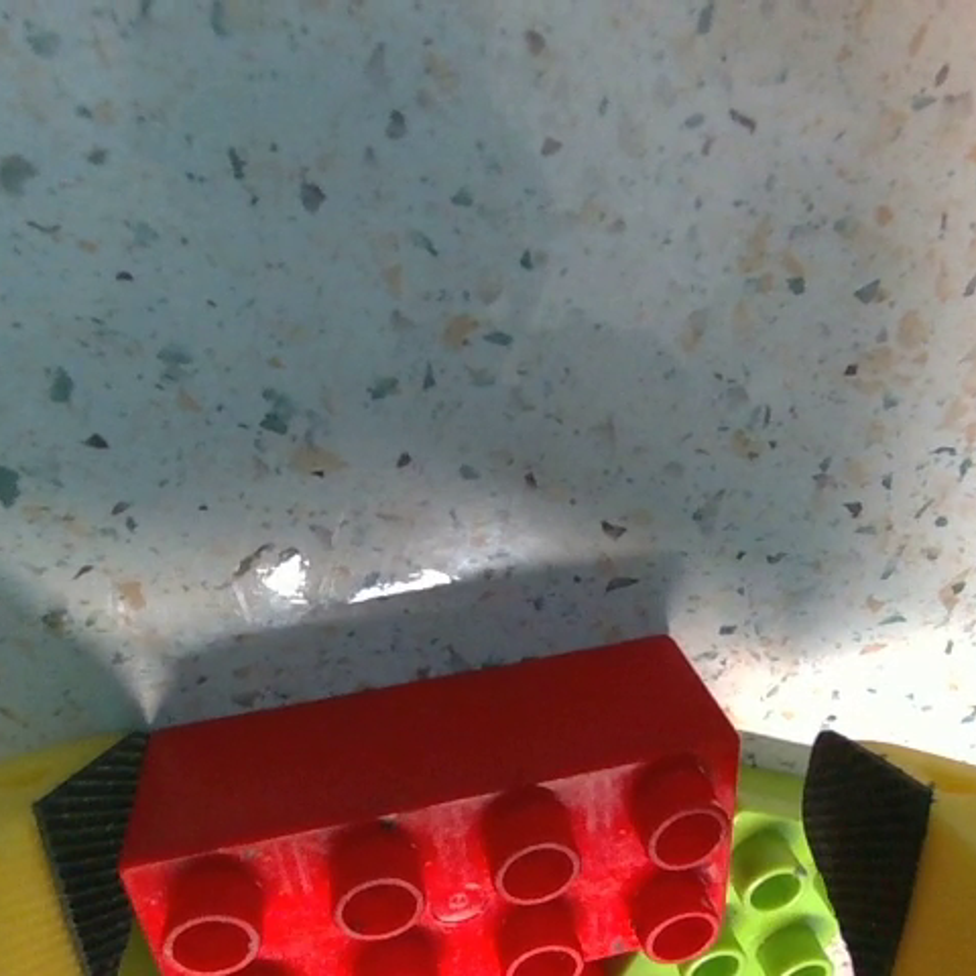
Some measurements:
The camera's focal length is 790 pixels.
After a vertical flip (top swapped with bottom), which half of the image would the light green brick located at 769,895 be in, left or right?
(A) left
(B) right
(B)
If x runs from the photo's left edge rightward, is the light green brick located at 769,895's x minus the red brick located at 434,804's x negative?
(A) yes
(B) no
(B)
